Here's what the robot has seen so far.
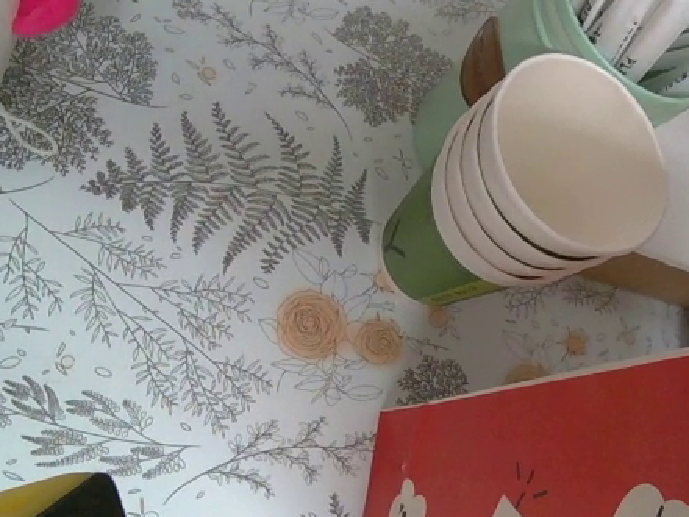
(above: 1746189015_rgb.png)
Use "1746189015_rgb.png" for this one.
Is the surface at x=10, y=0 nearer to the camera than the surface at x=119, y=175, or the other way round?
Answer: surface at x=10, y=0
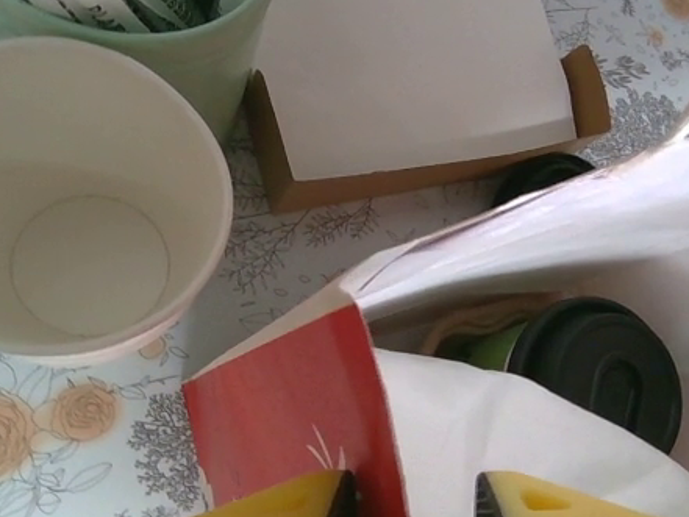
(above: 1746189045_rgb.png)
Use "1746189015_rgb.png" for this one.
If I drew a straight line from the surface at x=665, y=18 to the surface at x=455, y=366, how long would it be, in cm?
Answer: 21.9
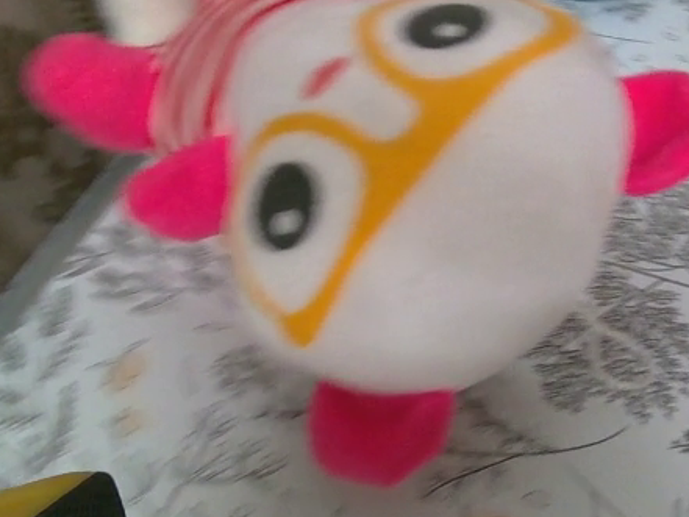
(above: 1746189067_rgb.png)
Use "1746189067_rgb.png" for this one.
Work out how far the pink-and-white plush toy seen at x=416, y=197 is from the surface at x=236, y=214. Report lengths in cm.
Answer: 5.2
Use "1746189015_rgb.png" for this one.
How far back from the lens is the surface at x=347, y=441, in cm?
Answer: 33.2
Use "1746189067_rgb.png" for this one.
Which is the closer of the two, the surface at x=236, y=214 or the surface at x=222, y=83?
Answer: surface at x=236, y=214
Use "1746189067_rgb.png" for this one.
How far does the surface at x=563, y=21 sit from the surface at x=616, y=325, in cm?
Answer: 9.7
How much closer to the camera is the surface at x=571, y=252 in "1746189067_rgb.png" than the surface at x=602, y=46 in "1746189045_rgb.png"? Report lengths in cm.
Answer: 32.0
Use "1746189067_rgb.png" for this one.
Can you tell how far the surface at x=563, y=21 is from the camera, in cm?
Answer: 15.3
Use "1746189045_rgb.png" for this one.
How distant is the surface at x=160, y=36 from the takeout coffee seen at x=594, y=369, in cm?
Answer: 20.1
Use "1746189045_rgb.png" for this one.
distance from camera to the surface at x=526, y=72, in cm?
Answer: 36.1
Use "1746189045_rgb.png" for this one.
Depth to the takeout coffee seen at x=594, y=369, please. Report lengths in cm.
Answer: 24.3
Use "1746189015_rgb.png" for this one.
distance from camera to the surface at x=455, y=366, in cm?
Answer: 36.5
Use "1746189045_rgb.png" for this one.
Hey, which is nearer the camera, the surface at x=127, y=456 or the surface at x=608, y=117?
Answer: surface at x=127, y=456
